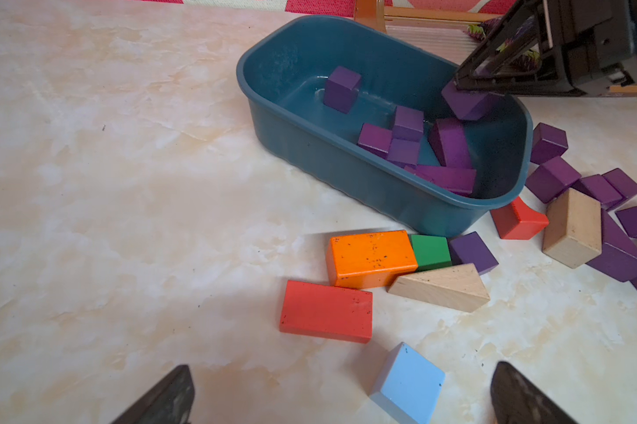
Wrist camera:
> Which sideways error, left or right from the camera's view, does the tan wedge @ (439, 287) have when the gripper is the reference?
Right.
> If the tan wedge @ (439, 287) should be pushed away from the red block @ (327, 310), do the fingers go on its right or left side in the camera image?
Left.
